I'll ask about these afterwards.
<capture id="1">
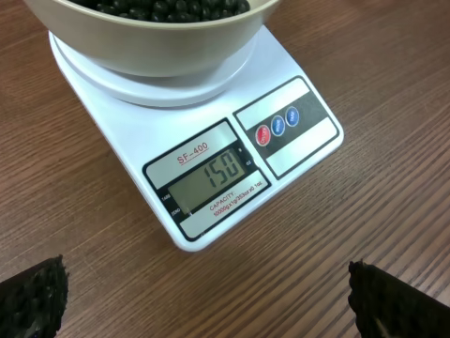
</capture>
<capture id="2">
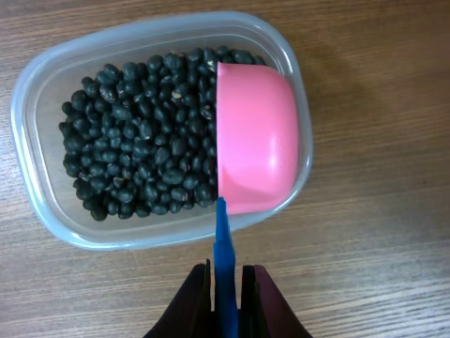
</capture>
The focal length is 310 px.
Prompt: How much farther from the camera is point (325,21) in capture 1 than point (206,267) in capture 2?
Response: 0.204 metres

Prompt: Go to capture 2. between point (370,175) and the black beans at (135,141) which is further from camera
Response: point (370,175)

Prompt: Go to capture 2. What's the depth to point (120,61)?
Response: 0.179 metres

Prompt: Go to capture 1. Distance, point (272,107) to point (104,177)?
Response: 0.127 metres

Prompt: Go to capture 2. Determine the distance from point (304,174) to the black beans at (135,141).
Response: 0.105 metres

